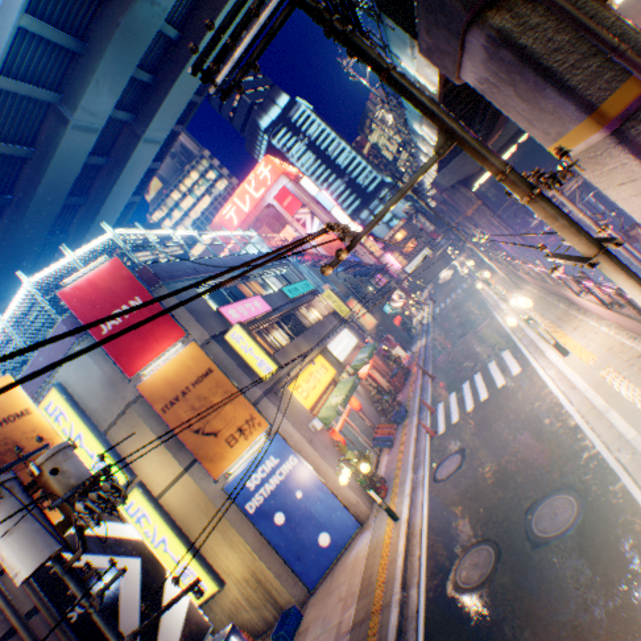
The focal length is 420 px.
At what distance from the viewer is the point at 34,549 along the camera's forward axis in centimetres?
688

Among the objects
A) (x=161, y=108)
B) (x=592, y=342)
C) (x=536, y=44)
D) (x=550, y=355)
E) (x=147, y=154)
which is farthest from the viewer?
(x=147, y=154)

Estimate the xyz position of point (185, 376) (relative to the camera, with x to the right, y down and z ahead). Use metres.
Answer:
(-5.03, 2.01, 15.45)

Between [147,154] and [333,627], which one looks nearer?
[333,627]

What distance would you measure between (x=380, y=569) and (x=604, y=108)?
12149 millimetres

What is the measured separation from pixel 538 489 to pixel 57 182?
88.2 ft

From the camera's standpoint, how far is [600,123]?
764 cm

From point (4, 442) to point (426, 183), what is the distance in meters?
50.4

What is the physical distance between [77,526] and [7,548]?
1103 millimetres

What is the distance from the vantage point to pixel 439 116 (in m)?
4.82

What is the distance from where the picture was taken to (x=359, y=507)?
1603 cm

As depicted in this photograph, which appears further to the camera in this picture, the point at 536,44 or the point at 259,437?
the point at 259,437

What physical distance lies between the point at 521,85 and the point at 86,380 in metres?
15.8

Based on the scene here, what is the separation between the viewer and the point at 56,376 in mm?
15435

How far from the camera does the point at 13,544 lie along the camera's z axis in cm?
681

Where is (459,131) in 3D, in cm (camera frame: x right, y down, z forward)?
(158, -219, 480)

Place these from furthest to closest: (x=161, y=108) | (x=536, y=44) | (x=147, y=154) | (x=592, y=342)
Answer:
(x=147, y=154) → (x=161, y=108) → (x=592, y=342) → (x=536, y=44)

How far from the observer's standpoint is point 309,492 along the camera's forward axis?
50.6 feet

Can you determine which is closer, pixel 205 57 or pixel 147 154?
pixel 205 57

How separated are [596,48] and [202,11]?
77.0 ft

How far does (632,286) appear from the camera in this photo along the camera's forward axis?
15.5ft

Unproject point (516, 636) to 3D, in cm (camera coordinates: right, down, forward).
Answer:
(324, 524, 781)

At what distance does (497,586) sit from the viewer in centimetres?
900
